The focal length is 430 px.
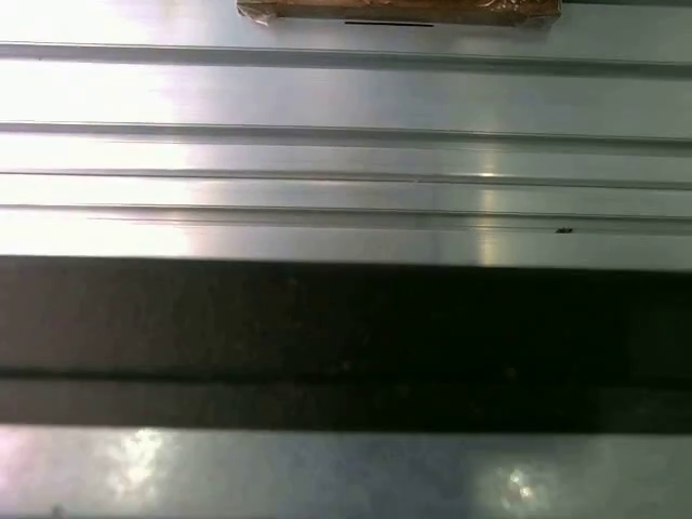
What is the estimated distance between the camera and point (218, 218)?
211 mm

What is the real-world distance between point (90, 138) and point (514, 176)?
8.27 inches

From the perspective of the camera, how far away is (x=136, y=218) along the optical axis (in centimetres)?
21.0

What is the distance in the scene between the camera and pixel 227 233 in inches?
8.32

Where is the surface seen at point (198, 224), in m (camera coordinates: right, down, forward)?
(-0.072, -0.020, 0.211)

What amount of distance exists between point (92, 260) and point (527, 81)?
0.770 feet

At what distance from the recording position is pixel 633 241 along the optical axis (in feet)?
0.698

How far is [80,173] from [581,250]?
25.1 cm

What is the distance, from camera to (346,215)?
213mm

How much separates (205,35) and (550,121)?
0.578ft

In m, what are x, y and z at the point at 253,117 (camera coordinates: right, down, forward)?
(-0.044, -0.072, 0.209)

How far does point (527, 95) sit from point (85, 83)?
0.218 metres

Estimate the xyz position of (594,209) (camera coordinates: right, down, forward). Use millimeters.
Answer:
(126, -28, 214)

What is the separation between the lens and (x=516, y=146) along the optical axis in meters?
0.213

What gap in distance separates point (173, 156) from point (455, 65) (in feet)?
0.481

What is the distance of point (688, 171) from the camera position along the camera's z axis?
8.47 inches

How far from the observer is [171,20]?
0.686ft

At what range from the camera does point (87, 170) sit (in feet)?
0.684
